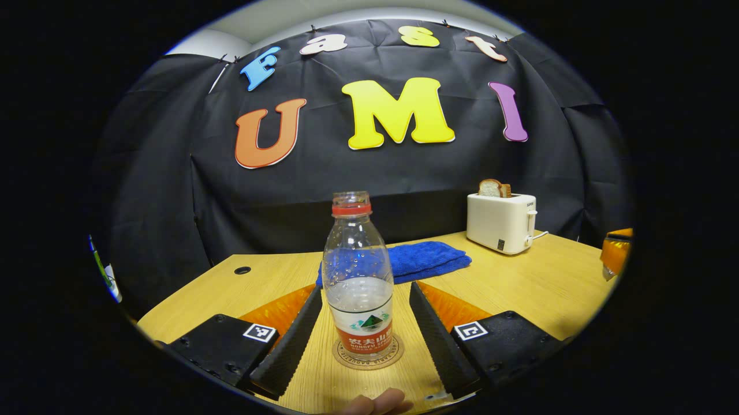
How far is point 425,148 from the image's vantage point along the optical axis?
1.599ft

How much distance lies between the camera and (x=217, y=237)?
51.2 cm

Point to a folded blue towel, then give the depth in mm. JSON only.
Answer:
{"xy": [424, 259], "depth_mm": 343}

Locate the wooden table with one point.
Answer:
[549, 288]

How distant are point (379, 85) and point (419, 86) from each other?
0.13 m

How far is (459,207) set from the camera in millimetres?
520

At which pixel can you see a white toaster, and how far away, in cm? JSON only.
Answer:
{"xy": [500, 222], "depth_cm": 34.2}

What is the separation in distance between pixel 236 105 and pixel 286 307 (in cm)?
82.4

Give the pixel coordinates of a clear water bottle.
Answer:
[358,277]

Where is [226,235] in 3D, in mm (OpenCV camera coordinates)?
(-520, 102, 521)

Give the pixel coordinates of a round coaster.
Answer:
(369, 363)

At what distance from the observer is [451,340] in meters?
0.06

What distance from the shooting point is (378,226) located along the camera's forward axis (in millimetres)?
513

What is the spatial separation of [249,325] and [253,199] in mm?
535

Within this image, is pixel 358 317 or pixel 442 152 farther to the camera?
pixel 442 152

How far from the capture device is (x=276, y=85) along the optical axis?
0.48 m

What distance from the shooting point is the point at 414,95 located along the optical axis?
46.1 centimetres

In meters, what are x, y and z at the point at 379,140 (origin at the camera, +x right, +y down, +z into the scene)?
(0.027, -0.223, 0.480)

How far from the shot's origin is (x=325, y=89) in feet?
1.57

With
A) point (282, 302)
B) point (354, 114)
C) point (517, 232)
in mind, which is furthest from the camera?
point (354, 114)
